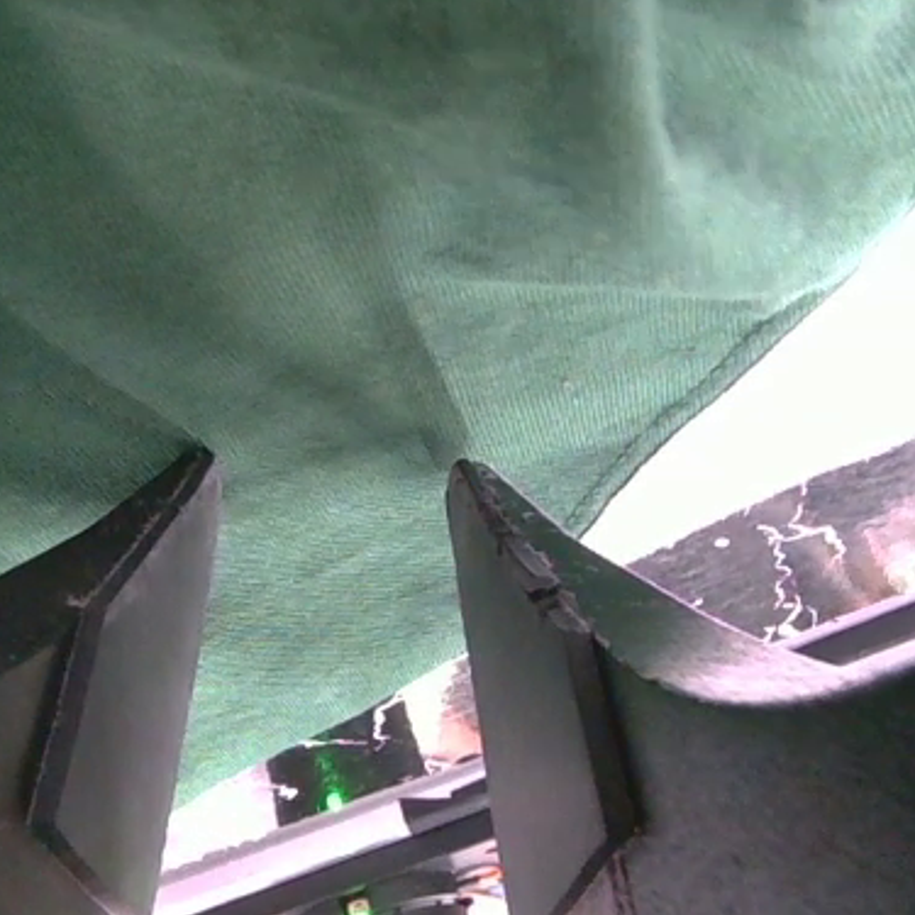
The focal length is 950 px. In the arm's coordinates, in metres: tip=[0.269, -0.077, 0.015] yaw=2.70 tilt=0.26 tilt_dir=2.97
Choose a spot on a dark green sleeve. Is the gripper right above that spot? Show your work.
Dark green sleeve: at (37, 128)
Spot straight below the gripper: (325, 481)
Offset right in the picture ≈ -0.030 m
Offset up in the picture ≈ 0.066 m
Picture right, in the arm's axes = (cos(yaw), sin(yaw)) = (cos(2.70), sin(2.70)) = (-0.904, 0.427)
Picture up, in the arm's axes = (-sin(yaw), cos(yaw)) = (-0.427, -0.904)
Move = offset right × picture right + offset up × picture up = -0.030 × (-0.904, 0.427) + 0.066 × (-0.427, -0.904) = (-0.001, -0.072) m
New position = tip + move = (0.269, -0.077) + (-0.001, -0.072) = (0.268, -0.149) m
Distance to move = √((-0.001)² + (-0.072)²) = 0.072 m
Lined up (within 0.02 m)? 0.072 ≥ 0.02, so no
